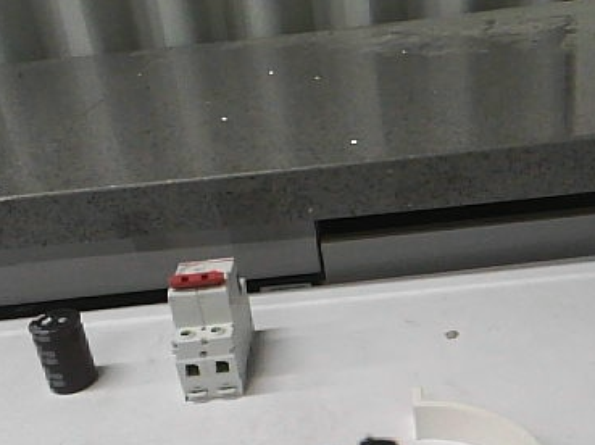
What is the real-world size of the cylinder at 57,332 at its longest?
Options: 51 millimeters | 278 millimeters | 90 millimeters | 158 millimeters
51 millimeters
